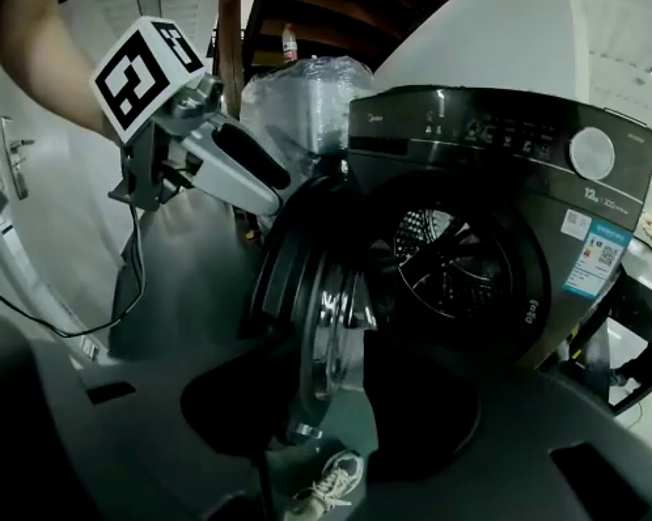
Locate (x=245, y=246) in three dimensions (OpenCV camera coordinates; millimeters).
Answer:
(-662, -104, 1565)

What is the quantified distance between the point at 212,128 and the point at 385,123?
1.142ft

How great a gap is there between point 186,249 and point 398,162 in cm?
181.0

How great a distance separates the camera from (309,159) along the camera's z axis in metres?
0.759

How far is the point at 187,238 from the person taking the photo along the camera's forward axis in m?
1.677

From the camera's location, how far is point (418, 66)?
1.103 metres

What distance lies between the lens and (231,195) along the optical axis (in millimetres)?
152

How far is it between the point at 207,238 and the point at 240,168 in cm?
183.6

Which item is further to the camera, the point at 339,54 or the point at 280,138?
the point at 339,54

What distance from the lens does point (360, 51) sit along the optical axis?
3.760 feet

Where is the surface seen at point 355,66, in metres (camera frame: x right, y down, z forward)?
(0.126, -0.837, 0.615)

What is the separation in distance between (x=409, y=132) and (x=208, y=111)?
33.5 centimetres

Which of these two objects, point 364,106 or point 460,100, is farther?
point 364,106

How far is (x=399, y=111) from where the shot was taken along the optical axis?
0.305m

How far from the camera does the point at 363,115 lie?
0.386 m

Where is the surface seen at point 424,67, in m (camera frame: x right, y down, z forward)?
(0.822, -1.566, 1.072)

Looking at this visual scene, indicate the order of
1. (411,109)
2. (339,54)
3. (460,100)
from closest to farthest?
(460,100) < (411,109) < (339,54)

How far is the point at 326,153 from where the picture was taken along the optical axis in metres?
0.758

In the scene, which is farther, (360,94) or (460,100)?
(360,94)

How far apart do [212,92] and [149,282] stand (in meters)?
1.605

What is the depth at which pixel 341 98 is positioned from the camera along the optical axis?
25.86 inches

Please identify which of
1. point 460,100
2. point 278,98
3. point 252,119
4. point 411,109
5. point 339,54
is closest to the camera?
point 460,100

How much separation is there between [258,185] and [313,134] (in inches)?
27.69
